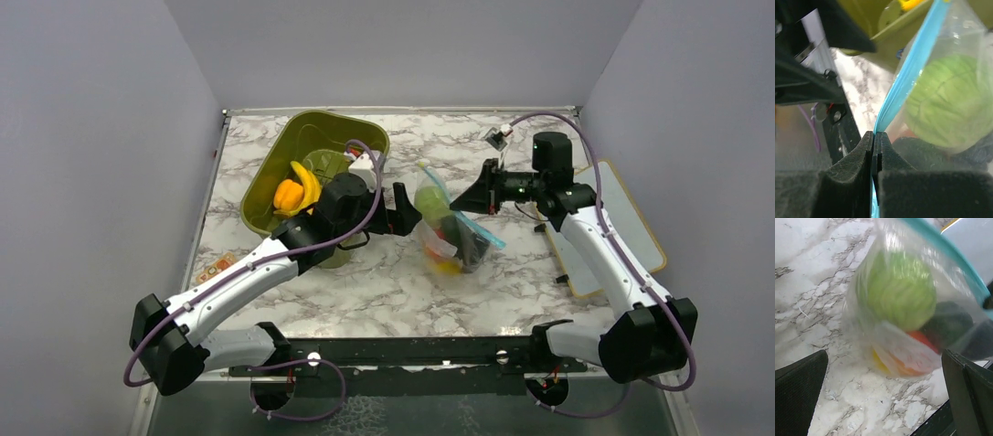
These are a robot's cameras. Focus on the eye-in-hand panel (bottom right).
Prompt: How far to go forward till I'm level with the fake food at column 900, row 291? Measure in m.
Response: 0.05

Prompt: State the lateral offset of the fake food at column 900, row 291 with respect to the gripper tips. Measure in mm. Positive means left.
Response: -13

